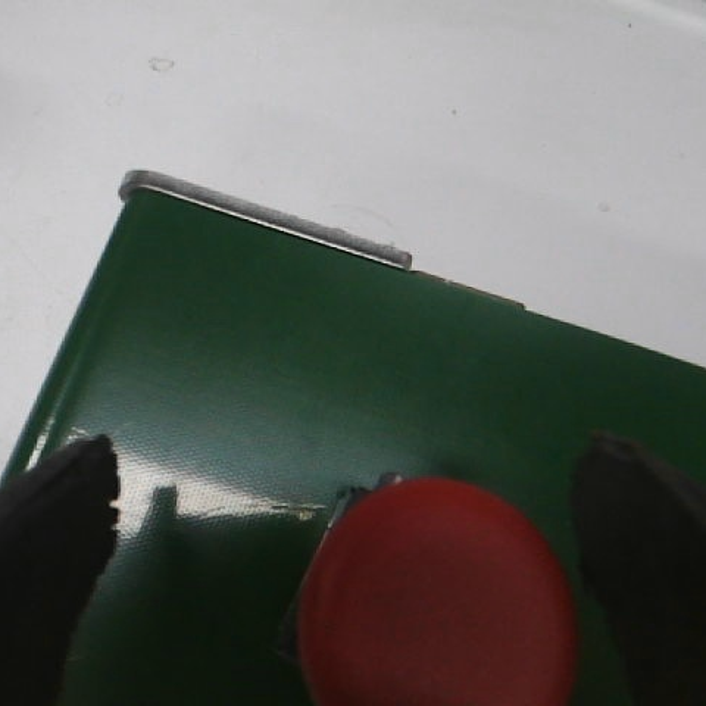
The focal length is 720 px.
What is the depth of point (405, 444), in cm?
18.0
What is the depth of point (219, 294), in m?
0.18
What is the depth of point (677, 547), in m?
0.09
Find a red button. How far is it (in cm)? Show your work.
Location: (434, 599)
Opposite edges: (302, 592), (569, 592)
Span in the image = 569 − 302 = 267 px
Actual span ≈ 4.2 cm
Distance from the camera = focal length × actual span ÷ span in the image = 720 × 4.2 ÷ 267 = 11.3 cm
